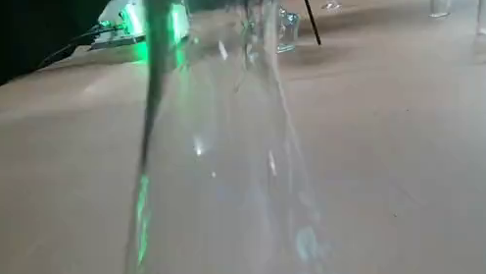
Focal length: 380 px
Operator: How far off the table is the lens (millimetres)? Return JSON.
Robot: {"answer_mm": 139}
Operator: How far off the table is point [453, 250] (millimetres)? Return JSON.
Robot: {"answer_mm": 0}
